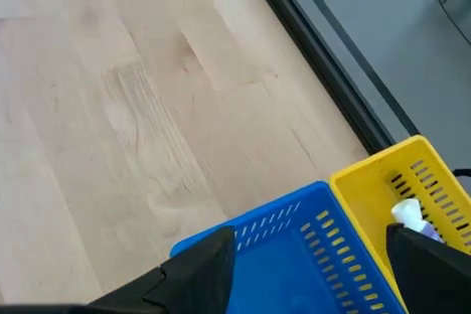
- To reach the blue slotted plastic bin at pixel <312, 296>, does the yellow bin at pixel <406, 172> need to go left or right, judging by the image?
= left
- With this view, which vertical direction should the gripper go to avoid bumping into the blue slotted plastic bin at pixel <312, 296>?
= up
- Going by the picture alone, is the yellow bin at pixel <406, 172> up or down from the blue slotted plastic bin at pixel <312, 296>? One word.
= up
